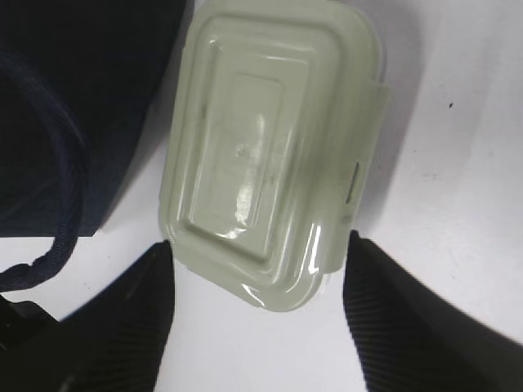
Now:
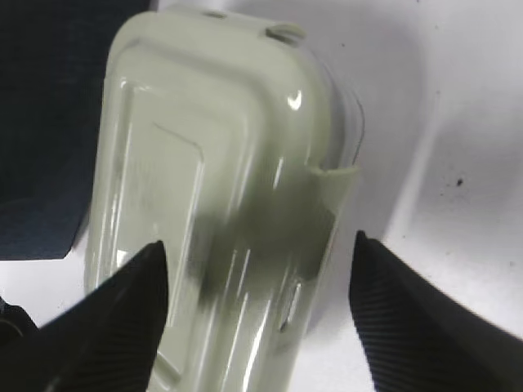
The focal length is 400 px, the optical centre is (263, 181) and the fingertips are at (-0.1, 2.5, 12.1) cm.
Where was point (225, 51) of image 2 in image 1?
[300, 9]
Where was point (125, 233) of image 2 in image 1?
[210, 160]
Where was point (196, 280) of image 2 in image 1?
[278, 181]
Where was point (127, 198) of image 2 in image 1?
[212, 131]
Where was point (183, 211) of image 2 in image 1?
[266, 132]
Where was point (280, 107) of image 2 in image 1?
[346, 41]
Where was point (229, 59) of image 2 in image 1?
[303, 13]
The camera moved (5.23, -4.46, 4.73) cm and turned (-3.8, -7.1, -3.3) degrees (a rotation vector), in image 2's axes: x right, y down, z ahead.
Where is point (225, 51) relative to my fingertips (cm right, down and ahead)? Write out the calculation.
In image 1: (300, 9)
Lens distortion: small
With the camera's turn undone = (300, 9) rotated by (3.8, 7.1, 3.3) degrees = (364, -24)
Parallax in x = 364 − 225 = 139 px
Pixels from centre = 364 − 263 = 101 px
Depth = (focal length × move right − pixels from centre × move ahead) ÷ parallax = (400 × 5.23 − 101 × 4.73) ÷ 139 = (2092 − 477.73) ÷ 139 = 1614.27 ÷ 139 = 11.6 cm
Right of the camera = (x − centre x) × depth ÷ focal length = (225 − 263) × 11.6 ÷ 400 = -1.1 cm
Down from the camera = (y − centre y) × depth ÷ focal length = (51 − 181) × 11.6 ÷ 400 = -3.8 cm
Offset = (right, down, depth) − fingertips = (-1.1, -3.8, 11.6) − (-0.1, 2.5, 12.1) = (-1.0, -6.3, -0.5) cm
Between the fingers? no
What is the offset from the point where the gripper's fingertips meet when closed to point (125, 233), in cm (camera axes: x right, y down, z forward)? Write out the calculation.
In image 1: (210, 160)
Lens distortion: small
With the camera's turn undone = (210, 160) rotated by (3.8, 7.1, 3.3) degrees = (262, 132)
Parallax in x = 262 − 125 = 137 px
Pixels from centre = 262 − 263 = -1 px
Depth = (focal length × move right − pixels from centre × move ahead) ÷ parallax = (400 × 5.23 − (-1) × 4.73) ÷ 137 = (2092 − (-4.73)) ÷ 137 = 2096.73 ÷ 137 = 15.3 cm
Right of the camera = (x − centre x) × depth ÷ focal length = (125 − 263) × 15.3 ÷ 400 = -5.3 cm
Down from the camera = (y − centre y) × depth ÷ focal length = (233 − 181) × 15.3 ÷ 400 = 2.0 cm
Offset = (right, down, depth) − fingertips = (-5.3, 2.0, 15.3) − (-0.1, 2.5, 12.1) = (-5.2, -0.5, 3.2) cm
Between the fingers? no
